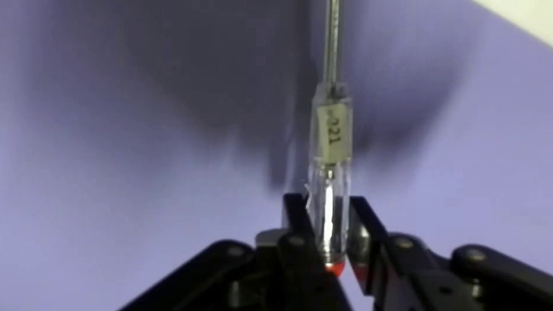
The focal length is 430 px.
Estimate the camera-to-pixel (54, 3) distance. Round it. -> ~17 cm
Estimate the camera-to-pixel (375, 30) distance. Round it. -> ~18 cm
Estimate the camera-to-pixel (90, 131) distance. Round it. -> ~18 cm
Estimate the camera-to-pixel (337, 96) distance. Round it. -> ~16 cm
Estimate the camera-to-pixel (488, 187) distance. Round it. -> ~20 cm
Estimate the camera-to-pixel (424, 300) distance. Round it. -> ~10 cm
